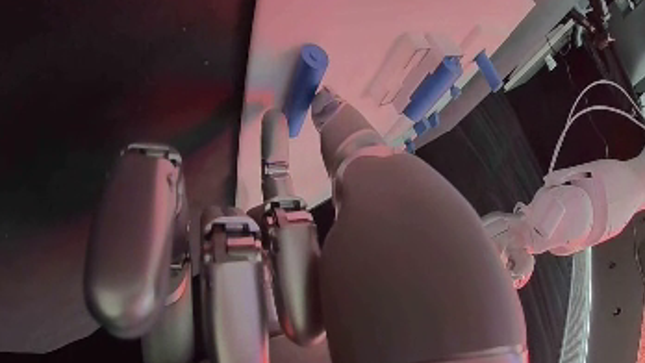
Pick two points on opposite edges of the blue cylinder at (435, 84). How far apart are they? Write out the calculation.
True span ≈ 6.0 cm
Opposite edges: (408, 115), (459, 58)
Apparent span = √((459 − 408)² + (115 − 58)²) = 76 px
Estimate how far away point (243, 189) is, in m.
0.201
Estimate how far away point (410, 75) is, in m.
0.175
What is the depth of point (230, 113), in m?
0.128
